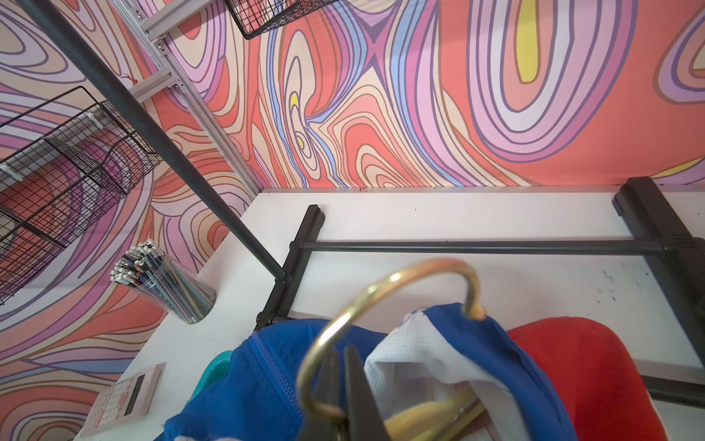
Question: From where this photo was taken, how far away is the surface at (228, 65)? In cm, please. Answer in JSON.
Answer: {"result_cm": 58.7}

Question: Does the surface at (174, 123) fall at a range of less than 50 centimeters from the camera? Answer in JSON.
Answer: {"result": false}

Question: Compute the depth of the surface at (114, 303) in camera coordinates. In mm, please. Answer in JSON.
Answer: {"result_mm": 573}

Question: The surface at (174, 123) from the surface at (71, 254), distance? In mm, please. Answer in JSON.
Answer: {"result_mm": 361}

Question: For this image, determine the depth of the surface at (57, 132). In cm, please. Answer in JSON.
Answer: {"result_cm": 46.8}

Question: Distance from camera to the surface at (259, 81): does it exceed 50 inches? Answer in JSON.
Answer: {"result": false}

